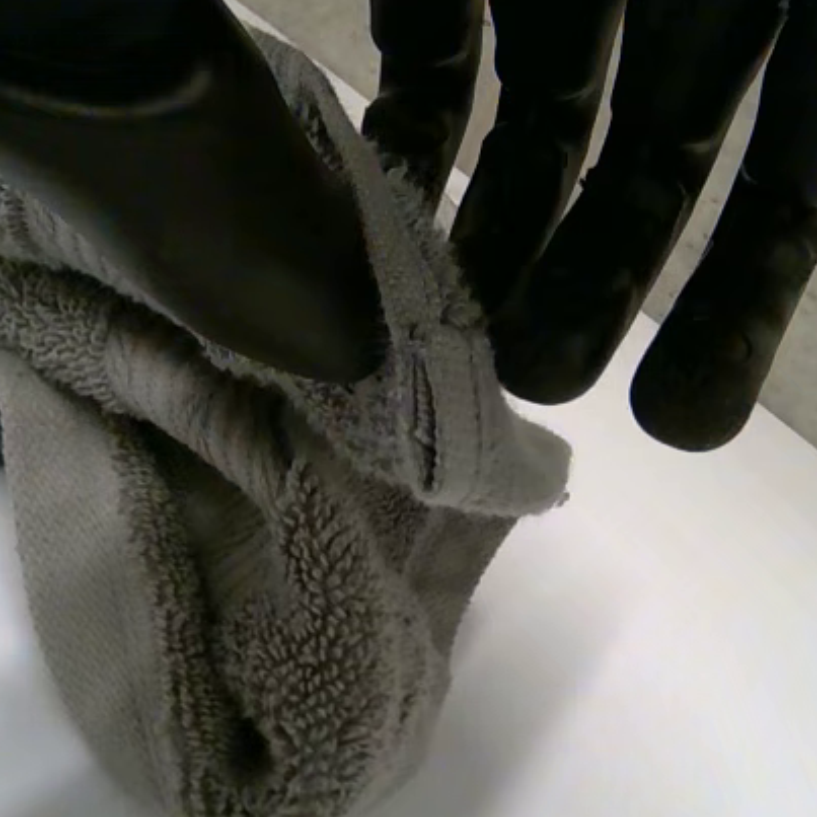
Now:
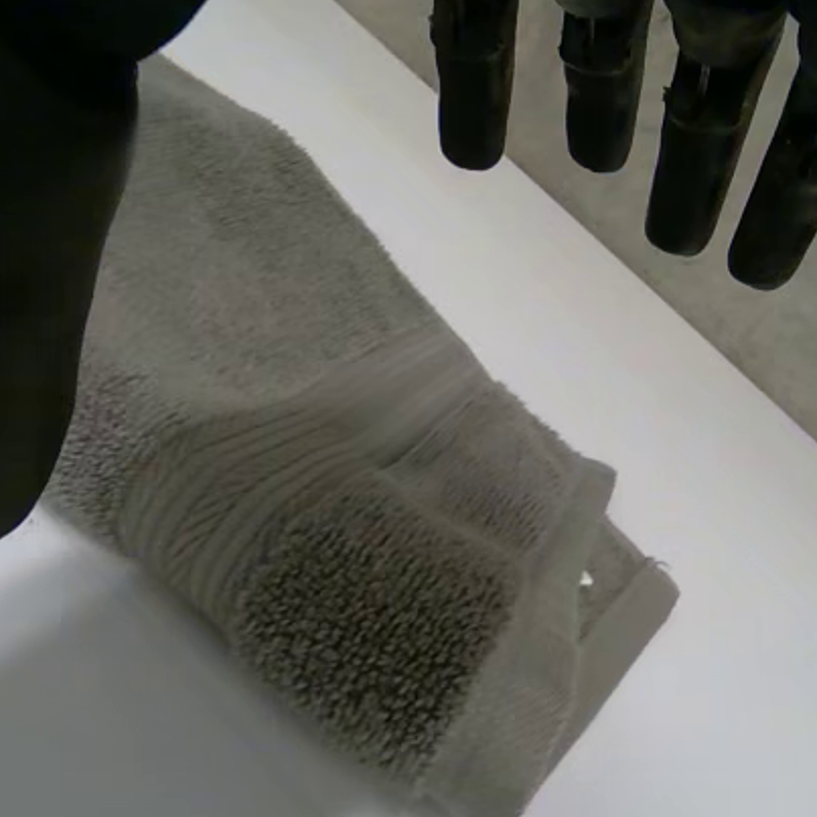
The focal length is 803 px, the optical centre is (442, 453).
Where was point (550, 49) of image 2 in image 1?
hidden
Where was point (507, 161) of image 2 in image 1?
hidden
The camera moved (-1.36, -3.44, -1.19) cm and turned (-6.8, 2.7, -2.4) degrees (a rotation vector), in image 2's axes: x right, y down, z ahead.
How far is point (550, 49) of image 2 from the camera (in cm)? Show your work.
In image 1: hidden, so can't triangulate
Depth by eye ≈ 63.0 cm
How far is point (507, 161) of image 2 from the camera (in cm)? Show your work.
In image 1: hidden, so can't triangulate
Depth by eye ≈ 66.1 cm
